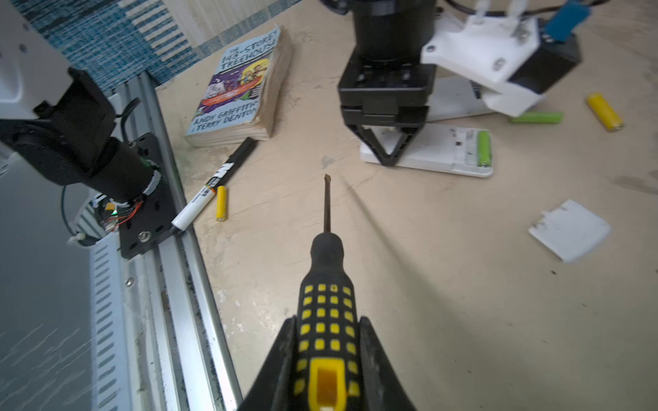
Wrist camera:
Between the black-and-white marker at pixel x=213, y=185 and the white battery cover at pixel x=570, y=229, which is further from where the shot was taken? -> the black-and-white marker
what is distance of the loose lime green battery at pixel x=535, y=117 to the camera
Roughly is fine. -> 24 centimeters
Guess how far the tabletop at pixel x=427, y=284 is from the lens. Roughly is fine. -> 20 centimeters
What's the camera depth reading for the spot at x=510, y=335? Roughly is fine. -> 17 centimeters
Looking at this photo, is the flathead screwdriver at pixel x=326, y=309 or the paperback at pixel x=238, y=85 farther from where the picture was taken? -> the paperback
